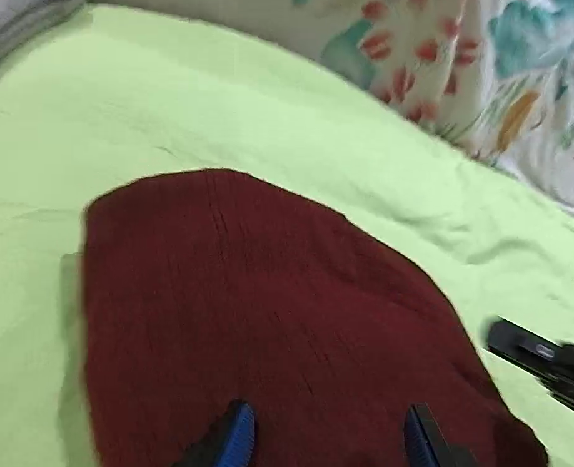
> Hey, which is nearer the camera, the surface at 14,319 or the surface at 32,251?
The surface at 14,319.
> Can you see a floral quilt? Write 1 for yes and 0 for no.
1
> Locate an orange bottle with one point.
Not in frame.
